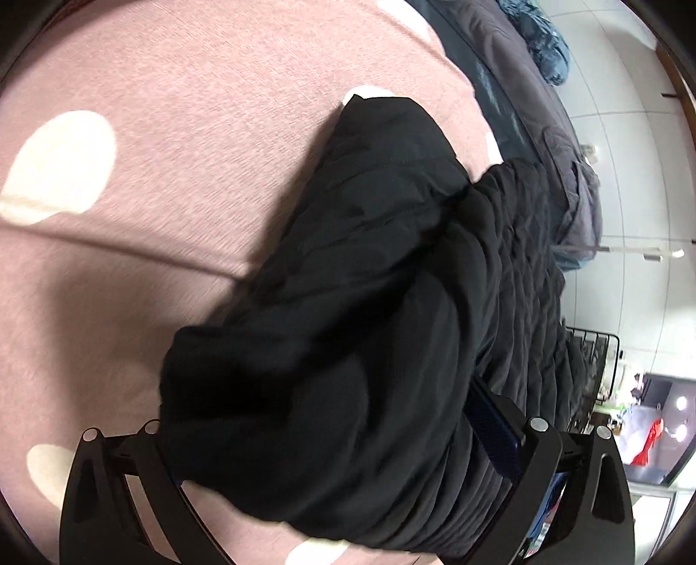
Could you tell me how far apart the spot at (276,94) and the spot at (151,404) really are? Reply in plain English. Answer: Roughly 17.3 cm.
Along the viewing direction, how far away is the spot at (155,370)? Reply in plain English. Answer: Maybe 9.2 cm.
Give me the depth of the spot at (327,174). Reply in plain English. Answer: Somewhere near 10.4 cm.
